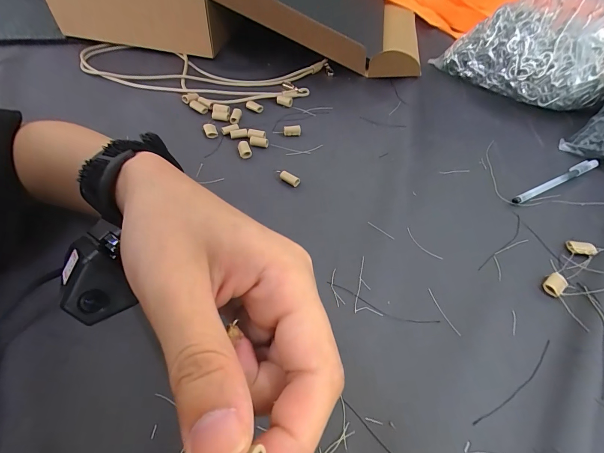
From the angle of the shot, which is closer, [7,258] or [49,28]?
[7,258]

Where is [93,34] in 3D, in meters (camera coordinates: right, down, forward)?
(-0.328, -0.302, 0.483)

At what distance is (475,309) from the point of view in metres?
0.249

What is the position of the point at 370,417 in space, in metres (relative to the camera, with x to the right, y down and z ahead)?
(0.044, 0.122, 0.196)

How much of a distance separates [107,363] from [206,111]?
30.7 centimetres

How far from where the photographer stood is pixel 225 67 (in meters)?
0.476

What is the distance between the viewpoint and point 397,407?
202mm

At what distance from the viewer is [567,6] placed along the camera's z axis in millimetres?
397

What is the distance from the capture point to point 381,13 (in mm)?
624

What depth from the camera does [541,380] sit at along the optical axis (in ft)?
0.708

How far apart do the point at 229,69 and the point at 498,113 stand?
39.9cm

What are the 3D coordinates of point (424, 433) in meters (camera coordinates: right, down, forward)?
(0.077, 0.131, 0.193)

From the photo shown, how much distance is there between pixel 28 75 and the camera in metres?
0.472

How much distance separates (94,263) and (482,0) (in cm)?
82.0

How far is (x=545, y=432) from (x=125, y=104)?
58.4 centimetres

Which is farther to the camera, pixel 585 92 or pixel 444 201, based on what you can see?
pixel 585 92

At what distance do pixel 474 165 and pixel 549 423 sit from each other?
26.1 cm

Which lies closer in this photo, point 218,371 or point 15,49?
point 218,371

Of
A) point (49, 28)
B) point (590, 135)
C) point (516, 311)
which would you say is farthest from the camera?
point (49, 28)

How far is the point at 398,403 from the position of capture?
0.668ft

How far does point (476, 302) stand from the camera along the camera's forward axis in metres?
0.253

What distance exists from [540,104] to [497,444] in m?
0.432

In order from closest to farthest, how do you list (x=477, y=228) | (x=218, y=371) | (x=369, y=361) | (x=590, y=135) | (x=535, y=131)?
(x=218, y=371) < (x=369, y=361) < (x=477, y=228) < (x=590, y=135) < (x=535, y=131)
